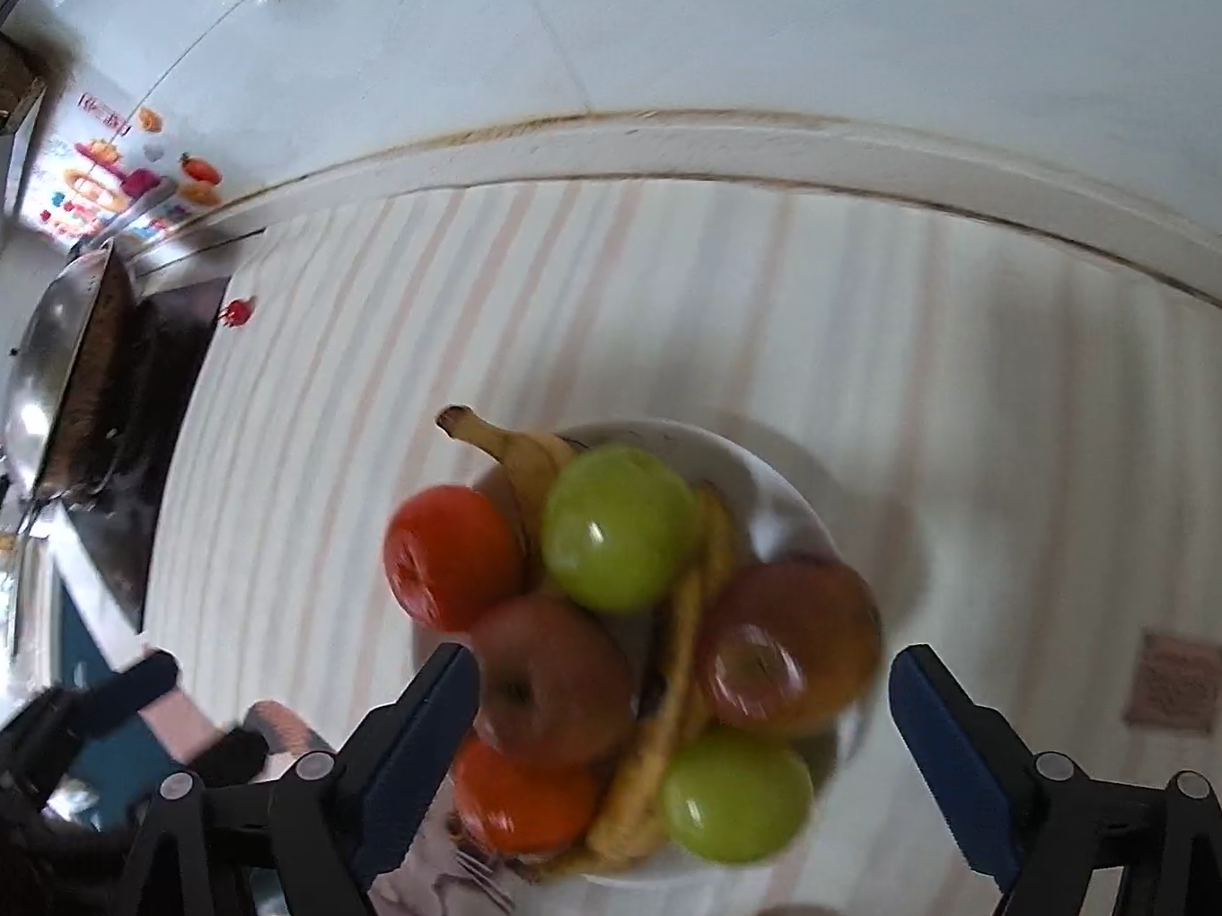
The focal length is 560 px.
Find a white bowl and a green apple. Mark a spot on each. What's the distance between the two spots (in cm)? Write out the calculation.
White bowl: pixel (781, 508), depth ≈ 22.5 cm
Green apple: pixel (619, 526), depth ≈ 18.1 cm
Offset in the image plane ≈ 6.1 cm
Depth offset = 22.5 - 18.1 = 4.4 cm
Straight-line distance = sqrt(offset in the image plane^2 + depth offset^2) = sqrt(6.1^2 + 4.4^2) = 7.5 cm
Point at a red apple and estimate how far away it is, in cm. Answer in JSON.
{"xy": [552, 679], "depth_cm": 16.6}
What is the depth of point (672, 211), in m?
0.297
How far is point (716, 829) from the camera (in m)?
0.162
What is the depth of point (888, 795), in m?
0.216
